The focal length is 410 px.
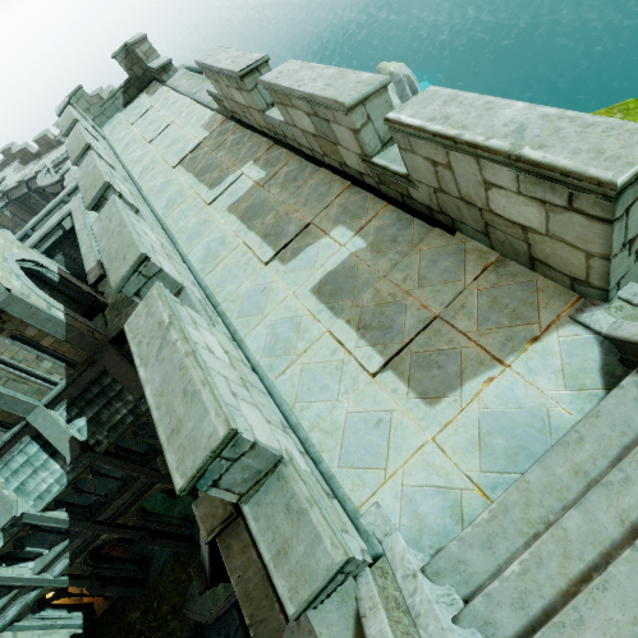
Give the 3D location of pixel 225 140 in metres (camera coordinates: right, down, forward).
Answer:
(-2.08, -3.99, 8.90)

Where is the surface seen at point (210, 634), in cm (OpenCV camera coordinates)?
(-501, 1443, 1919)

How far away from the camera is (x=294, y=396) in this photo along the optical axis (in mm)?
4526

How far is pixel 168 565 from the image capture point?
21352 mm

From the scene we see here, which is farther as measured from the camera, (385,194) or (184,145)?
(184,145)

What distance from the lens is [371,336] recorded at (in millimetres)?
4424

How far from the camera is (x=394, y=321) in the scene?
4.38m

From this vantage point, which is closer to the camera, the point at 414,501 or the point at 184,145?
the point at 414,501

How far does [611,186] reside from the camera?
2.49m

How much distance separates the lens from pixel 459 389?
3.74m

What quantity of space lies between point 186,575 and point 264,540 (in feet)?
70.3

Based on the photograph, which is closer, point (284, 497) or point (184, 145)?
point (284, 497)

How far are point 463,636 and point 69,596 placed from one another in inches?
952

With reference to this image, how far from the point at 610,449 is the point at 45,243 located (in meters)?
30.6

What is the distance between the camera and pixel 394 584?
3019 mm

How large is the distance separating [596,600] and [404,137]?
3691 millimetres

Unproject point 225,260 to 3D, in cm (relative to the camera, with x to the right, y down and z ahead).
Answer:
(-151, -95, 650)

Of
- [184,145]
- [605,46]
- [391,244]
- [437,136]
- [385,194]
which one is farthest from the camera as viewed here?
[605,46]

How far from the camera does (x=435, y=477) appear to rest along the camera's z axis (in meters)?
3.44

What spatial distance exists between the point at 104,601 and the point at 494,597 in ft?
84.3

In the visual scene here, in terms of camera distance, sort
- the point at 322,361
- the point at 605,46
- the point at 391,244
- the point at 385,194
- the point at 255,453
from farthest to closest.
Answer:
the point at 605,46 → the point at 385,194 → the point at 391,244 → the point at 322,361 → the point at 255,453

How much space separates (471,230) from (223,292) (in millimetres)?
3566

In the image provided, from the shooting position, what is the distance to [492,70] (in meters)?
47.4
